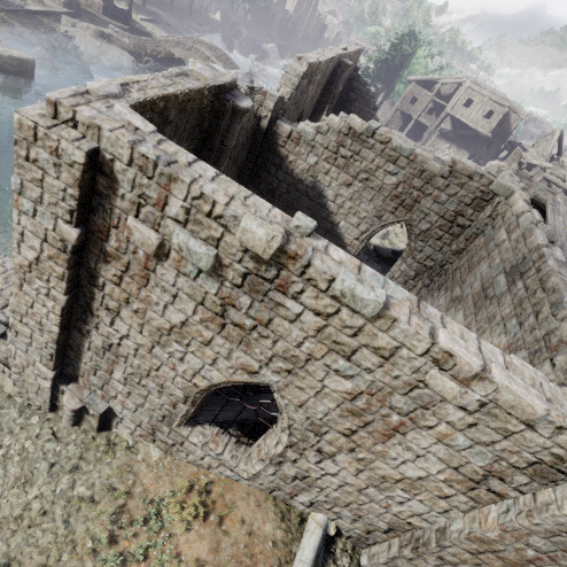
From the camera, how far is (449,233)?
46.1 ft

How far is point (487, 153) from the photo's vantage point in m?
41.1

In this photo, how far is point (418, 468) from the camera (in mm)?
6697

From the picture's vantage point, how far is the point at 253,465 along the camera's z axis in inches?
333

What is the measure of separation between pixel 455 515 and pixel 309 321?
4741 millimetres

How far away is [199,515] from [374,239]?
16.1 metres

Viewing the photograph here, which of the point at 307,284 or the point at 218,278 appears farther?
the point at 218,278

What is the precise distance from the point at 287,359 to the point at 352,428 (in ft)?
5.62

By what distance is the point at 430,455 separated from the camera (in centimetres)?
642

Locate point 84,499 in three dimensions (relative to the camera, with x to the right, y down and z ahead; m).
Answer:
(-4.58, 4.92, 8.61)

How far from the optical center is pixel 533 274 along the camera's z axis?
30.8ft

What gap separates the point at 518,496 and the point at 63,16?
4821cm

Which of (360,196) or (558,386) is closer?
(558,386)

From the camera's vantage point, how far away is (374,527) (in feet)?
27.1

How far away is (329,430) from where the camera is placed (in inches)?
271

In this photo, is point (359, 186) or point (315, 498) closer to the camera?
point (315, 498)

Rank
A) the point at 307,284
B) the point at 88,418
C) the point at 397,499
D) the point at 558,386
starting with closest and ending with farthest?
the point at 307,284
the point at 558,386
the point at 397,499
the point at 88,418

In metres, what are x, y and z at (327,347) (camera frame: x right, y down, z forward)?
(0.67, 0.96, 5.79)

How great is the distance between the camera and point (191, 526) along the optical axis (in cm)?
827

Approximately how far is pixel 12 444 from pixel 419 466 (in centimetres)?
969

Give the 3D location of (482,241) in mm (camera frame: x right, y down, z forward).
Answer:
(6802, -1488, 12818)

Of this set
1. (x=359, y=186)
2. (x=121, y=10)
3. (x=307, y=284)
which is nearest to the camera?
(x=307, y=284)

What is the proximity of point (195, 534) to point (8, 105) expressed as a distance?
29247mm
